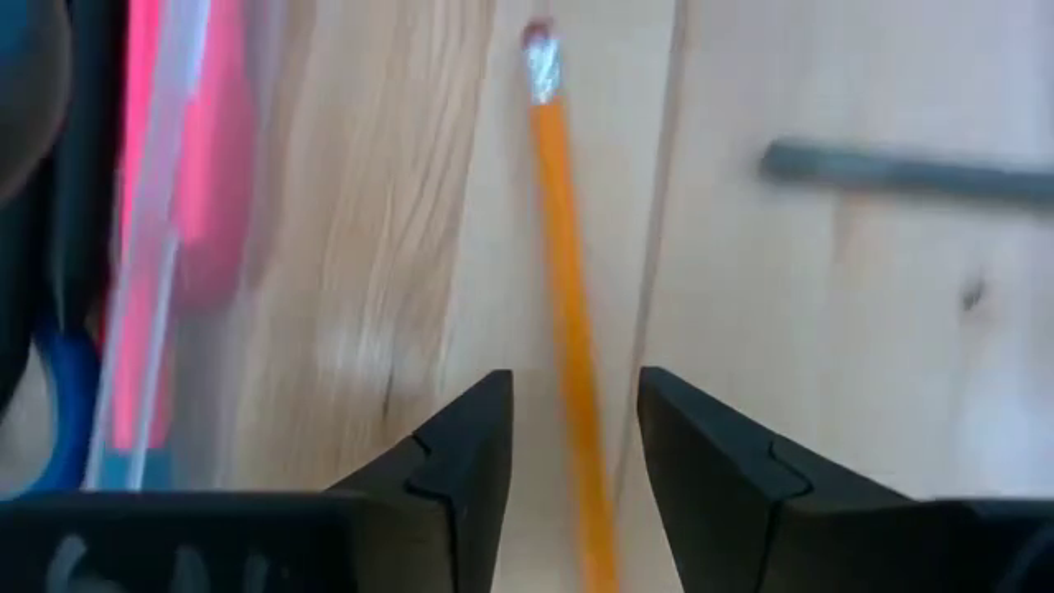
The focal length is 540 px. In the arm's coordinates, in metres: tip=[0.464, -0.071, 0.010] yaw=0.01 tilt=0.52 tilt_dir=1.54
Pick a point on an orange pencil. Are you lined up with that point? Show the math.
Orange pencil: at (567, 313)
Going straight down, the gripper lands at: (574, 394)
Offset right in the image ≈ -0.002 m
Offset up in the image ≈ 0.018 m
Image right, in the arm's axes = (cos(yaw), sin(yaw)) = (cos(0.01), sin(0.01)) = (1.000, 0.010)
Image up, in the arm's axes = (-sin(yaw), cos(yaw)) = (-0.010, 1.000)
Move = offset right × image right + offset up × image up = -0.002 × (1.000, 0.010) + 0.018 × (-0.010, 1.000) = (-0.002, 0.018) m
Target = tip + move = (0.464, -0.071) + (-0.002, 0.018) = (0.462, -0.053) m
Distance to move = √((-0.002)² + 0.018²) = 0.018 m
Lined up (within 0.02 m)? 0.018 < 0.02, so yes
